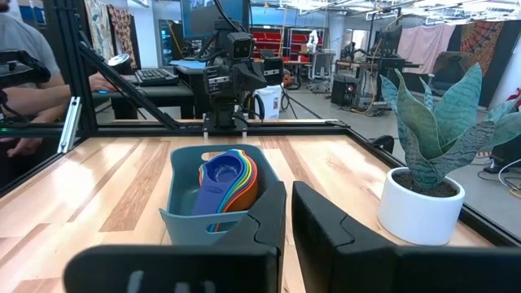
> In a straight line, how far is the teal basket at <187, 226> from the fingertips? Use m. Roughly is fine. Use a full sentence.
From the fingertips, the distance to the teal basket at <187, 226> comes to 0.18 m.
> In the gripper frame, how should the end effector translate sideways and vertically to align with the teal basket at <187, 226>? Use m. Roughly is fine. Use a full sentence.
The alignment correction needed for the teal basket at <187, 226> in the gripper frame is 0.08 m left and 0.10 m down.
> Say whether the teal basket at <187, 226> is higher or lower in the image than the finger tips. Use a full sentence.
The teal basket at <187, 226> is lower in the image.
